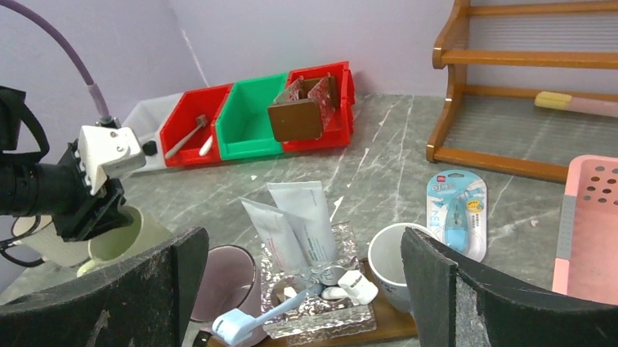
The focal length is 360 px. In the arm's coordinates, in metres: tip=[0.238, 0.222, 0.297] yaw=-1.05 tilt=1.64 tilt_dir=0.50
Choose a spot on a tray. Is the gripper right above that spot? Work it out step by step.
Tray: pixel (384, 326)
Where the gripper would land: below the picture
Gap right in the picture ≈ 0.012 m
Gap up in the picture ≈ 0.075 m
Picture right, in the arm's axes = (cos(yaw), sin(yaw)) = (cos(-1.05), sin(-1.05)) = (0.498, -0.867)
Picture up, in the arm's axes = (-sin(yaw), cos(yaw)) = (0.867, 0.498)
Move = gap right × picture right + gap up × picture up = 0.012 × (0.498, -0.867) + 0.075 × (0.867, 0.498) = (0.071, 0.027) m
Goal = tip + move = (0.238, 0.222) + (0.071, 0.027) = (0.309, 0.249) m
Length of the move = √(0.071² + 0.027²) = 0.076 m
Lined up (within 0.02 m)? 0.076 ≥ 0.02, so no
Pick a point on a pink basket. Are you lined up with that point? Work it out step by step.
Pink basket: pixel (610, 212)
Where the gripper would land: below the picture
Gap right in the picture ≈ 0.293 m
Gap up in the picture ≈ 0.188 m
Picture right, in the arm's axes = (cos(yaw), sin(yaw)) = (cos(-1.05), sin(-1.05)) = (0.498, -0.867)
Picture up, in the arm's axes = (-sin(yaw), cos(yaw)) = (0.867, 0.498)
Move = gap right × picture right + gap up × picture up = 0.293 × (0.498, -0.867) + 0.188 × (0.867, 0.498) = (0.309, -0.160) m
Goal = tip + move = (0.238, 0.222) + (0.309, -0.160) = (0.547, 0.062) m
Length of the move = √(0.309² + (-0.160)²) = 0.348 m
Lined up (within 0.02 m)? 0.348 ≥ 0.02, so no
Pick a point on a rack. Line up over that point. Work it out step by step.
Rack: pixel (536, 60)
Where the gripper would land: below the picture
Gap right in the picture ≈ 0.232 m
Gap up in the picture ≈ 0.302 m
Picture right, in the arm's axes = (cos(yaw), sin(yaw)) = (cos(-1.05), sin(-1.05)) = (0.498, -0.867)
Picture up, in the arm's axes = (-sin(yaw), cos(yaw)) = (0.867, 0.498)
Move = gap right × picture right + gap up × picture up = 0.232 × (0.498, -0.867) + 0.302 × (0.867, 0.498) = (0.377, -0.051) m
Goal = tip + move = (0.238, 0.222) + (0.377, -0.051) = (0.615, 0.171) m
Length of the move = √(0.377² + (-0.051)²) = 0.380 m
Lined up already (within 0.02 m)? 0.380 ≥ 0.02, so no
